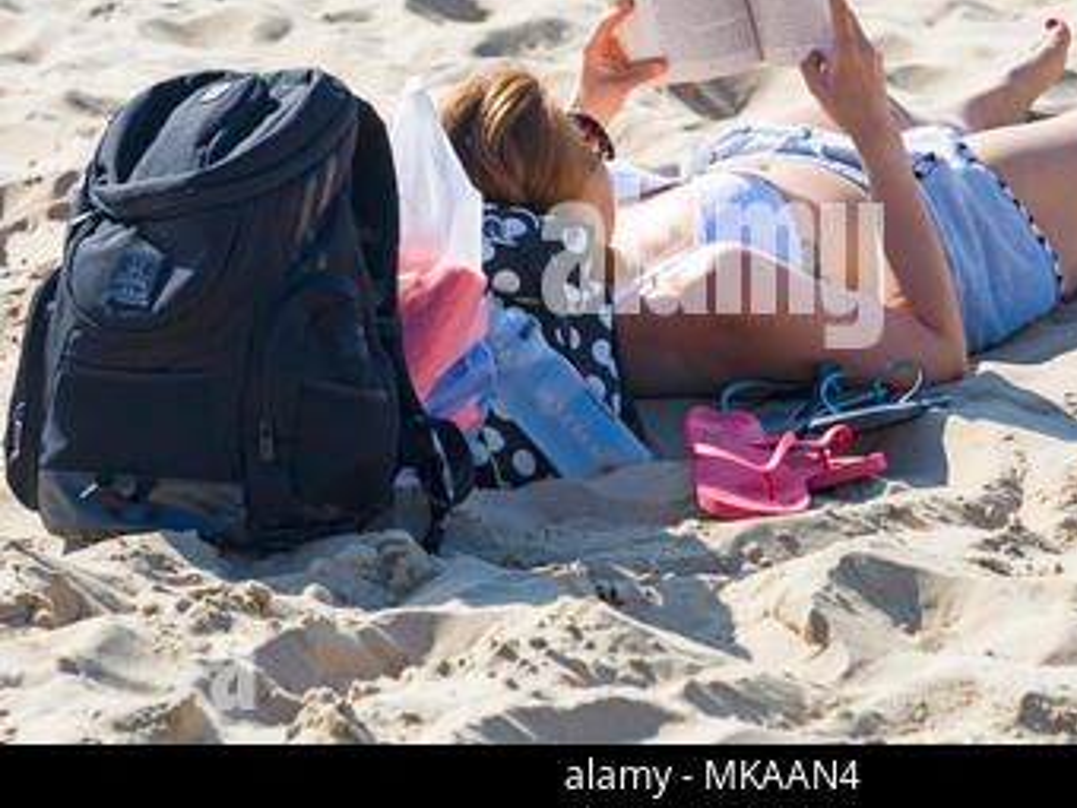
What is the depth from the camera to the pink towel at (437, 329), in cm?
545.3
